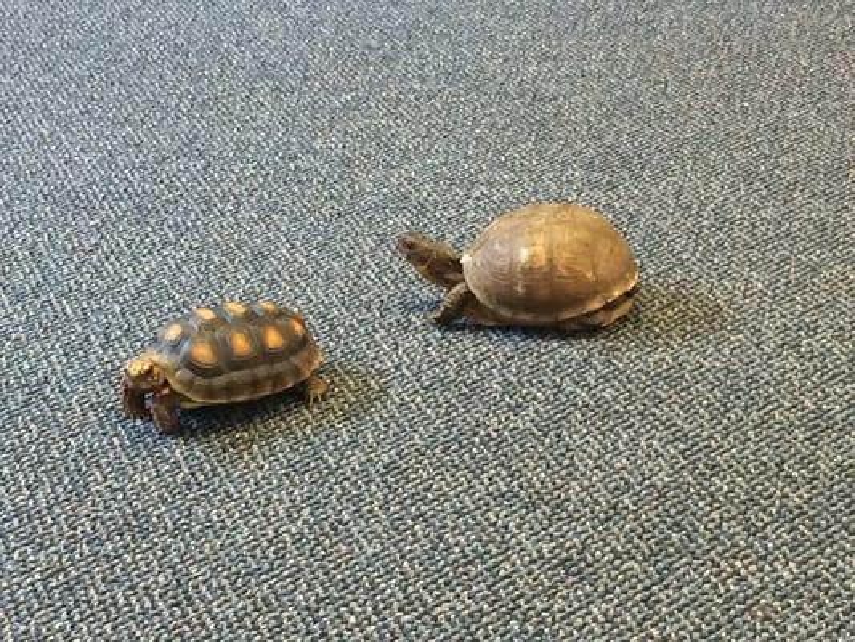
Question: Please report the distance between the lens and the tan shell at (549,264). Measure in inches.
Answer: roughly 54.4 inches

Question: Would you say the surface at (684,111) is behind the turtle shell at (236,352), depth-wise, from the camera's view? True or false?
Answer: true

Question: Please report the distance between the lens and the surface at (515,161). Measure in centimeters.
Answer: roughly 163.8 centimeters

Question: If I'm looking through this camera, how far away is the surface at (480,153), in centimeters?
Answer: roughly 165.2 centimeters

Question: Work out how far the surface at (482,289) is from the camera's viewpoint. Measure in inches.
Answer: roughly 55.3 inches

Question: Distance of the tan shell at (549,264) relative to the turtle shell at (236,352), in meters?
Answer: roughly 0.252 meters

